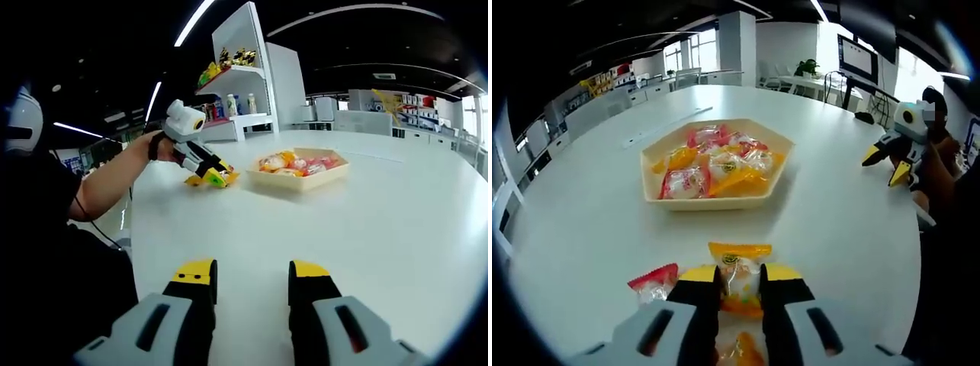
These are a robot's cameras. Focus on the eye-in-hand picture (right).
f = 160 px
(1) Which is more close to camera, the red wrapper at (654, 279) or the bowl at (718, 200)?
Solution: the red wrapper
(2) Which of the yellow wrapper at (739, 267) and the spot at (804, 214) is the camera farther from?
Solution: the spot at (804, 214)
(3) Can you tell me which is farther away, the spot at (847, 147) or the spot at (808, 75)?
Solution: the spot at (808, 75)
